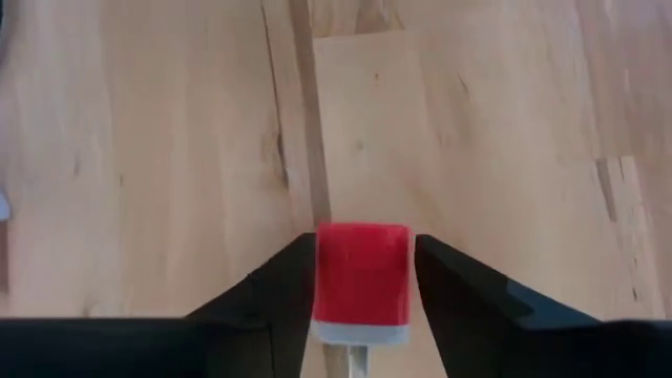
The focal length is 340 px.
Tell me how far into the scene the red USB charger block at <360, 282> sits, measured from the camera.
The camera is separated from the red USB charger block at <360, 282> by 0.105 m.
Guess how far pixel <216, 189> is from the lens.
From the lens, pixel <216, 189> is about 0.141 m away.
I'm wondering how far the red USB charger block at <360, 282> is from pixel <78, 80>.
The distance separating pixel <78, 80> and the red USB charger block at <360, 282> is roughly 0.145 m.
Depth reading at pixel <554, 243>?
The camera's distance to pixel <554, 243> comes out to 0.142 m.
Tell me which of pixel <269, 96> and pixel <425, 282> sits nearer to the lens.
Between pixel <269, 96> and pixel <425, 282>, the one more in the foreground is pixel <425, 282>.
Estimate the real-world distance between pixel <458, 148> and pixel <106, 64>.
As the crow flies, pixel <458, 148> to pixel <106, 64> is 0.154 m.
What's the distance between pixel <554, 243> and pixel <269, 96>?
Taking depth into account, pixel <554, 243> and pixel <269, 96> are 0.136 m apart.
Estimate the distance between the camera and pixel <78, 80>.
The estimated depth of pixel <78, 80> from the camera is 0.143 m.
